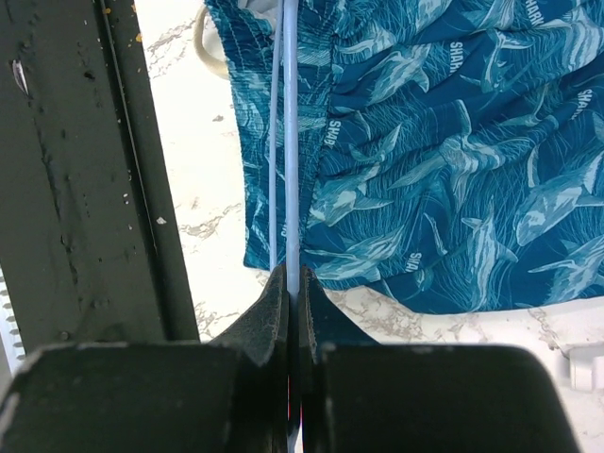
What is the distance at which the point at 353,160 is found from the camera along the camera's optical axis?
270 millimetres

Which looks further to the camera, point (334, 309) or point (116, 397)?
point (334, 309)

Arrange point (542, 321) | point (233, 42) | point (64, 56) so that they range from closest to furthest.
point (233, 42), point (64, 56), point (542, 321)

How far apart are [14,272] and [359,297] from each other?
27.6 centimetres

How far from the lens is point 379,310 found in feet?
1.03

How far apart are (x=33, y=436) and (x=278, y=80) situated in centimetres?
26.5

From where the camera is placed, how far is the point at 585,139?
28.0 cm

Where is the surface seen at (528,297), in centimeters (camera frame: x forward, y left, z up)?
(29.4, -18.4, -5.7)

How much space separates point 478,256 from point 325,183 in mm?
140

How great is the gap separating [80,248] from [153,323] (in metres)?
0.08

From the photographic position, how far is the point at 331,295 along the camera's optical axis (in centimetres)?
31.0

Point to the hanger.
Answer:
(290, 142)

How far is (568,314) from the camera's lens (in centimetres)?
32.3

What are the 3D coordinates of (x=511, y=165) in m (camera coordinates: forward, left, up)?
(0.288, -0.166, 0.049)

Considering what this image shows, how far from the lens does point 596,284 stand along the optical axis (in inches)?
11.64

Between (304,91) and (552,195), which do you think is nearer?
(304,91)

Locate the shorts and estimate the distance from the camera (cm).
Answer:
(453, 160), 27.2 cm

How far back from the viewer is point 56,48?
274 millimetres

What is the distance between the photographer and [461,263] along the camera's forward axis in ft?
0.97
